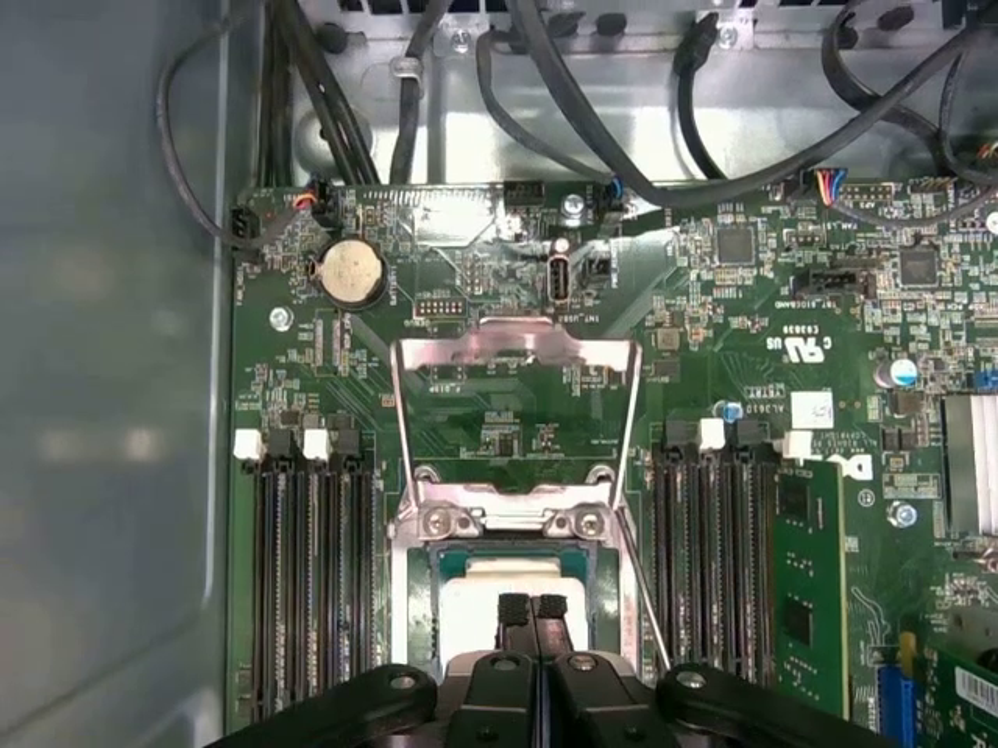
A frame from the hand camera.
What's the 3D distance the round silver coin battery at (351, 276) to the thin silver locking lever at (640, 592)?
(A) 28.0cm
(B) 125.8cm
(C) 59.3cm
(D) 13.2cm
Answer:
D
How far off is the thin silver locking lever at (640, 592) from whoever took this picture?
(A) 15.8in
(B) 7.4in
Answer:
B
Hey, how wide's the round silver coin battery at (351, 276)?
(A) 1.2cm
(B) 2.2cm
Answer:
B
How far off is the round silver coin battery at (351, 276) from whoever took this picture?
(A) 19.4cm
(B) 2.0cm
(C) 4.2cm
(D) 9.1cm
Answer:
A
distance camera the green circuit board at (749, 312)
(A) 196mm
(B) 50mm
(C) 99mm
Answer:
A
